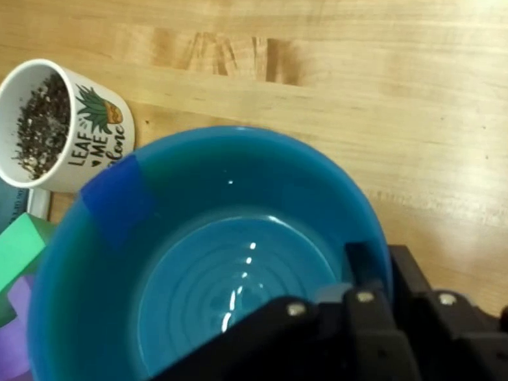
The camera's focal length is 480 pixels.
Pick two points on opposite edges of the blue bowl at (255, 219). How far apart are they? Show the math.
Real span ≈ 12.0 cm
Edges: (29, 351), (345, 173)
Span in pixels = √((345 − 29)² + (351 − 173)²) = 363 px
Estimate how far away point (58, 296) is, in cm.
16.6
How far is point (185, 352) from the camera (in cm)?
19.4
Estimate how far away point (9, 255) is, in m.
0.31
